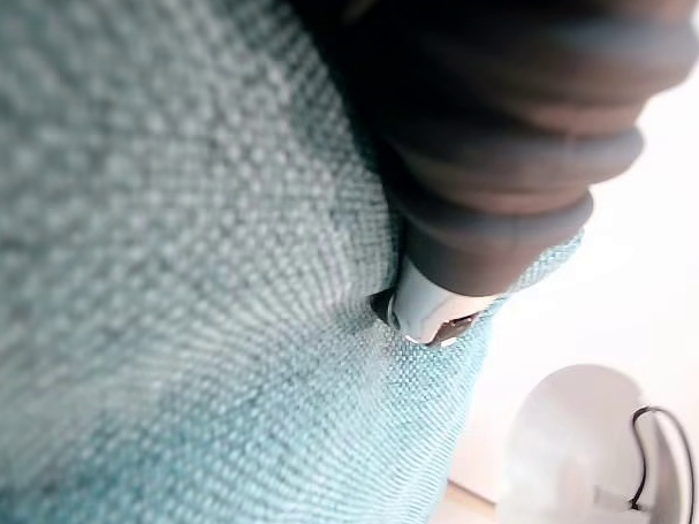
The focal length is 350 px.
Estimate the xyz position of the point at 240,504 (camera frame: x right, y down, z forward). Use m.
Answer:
(-0.025, 0.055, 0.078)

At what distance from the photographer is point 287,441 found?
0.087 meters

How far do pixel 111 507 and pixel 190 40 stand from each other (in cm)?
7.3

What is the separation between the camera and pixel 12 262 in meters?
0.044

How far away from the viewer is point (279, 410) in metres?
0.084

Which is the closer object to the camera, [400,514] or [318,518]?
[318,518]

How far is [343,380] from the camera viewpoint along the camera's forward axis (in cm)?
9.5

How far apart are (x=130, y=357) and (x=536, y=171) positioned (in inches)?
2.87

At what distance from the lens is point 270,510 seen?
86 mm

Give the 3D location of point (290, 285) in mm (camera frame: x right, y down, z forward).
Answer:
(-12, 5, 72)

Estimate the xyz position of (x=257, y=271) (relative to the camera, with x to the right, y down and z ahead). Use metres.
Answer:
(-0.017, 0.002, 0.066)

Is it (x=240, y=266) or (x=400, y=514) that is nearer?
(x=240, y=266)

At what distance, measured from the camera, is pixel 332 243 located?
2.93 inches

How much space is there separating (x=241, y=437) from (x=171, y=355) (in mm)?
28

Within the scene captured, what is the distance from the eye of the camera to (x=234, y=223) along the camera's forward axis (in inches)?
2.41

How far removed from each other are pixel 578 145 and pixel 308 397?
8.0 centimetres

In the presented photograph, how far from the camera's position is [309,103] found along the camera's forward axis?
0.064m

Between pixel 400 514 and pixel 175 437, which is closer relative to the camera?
pixel 175 437

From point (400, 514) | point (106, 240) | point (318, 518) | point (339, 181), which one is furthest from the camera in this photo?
point (400, 514)

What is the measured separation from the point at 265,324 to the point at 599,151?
0.069 meters

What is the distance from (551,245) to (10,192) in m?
0.085

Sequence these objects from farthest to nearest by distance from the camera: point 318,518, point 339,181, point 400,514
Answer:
point 400,514
point 318,518
point 339,181

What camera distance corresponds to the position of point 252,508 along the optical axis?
0.081m
